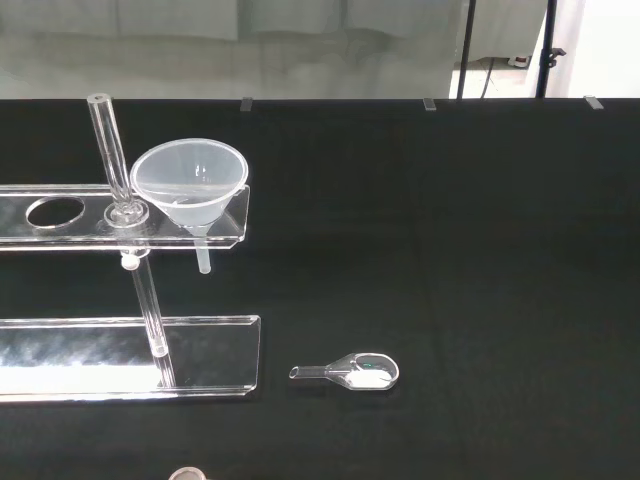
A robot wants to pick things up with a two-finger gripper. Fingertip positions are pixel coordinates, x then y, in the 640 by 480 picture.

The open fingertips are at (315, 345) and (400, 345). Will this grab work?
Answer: No

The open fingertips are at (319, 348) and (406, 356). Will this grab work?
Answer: No

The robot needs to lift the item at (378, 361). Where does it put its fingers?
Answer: [[320, 368], [404, 375]]

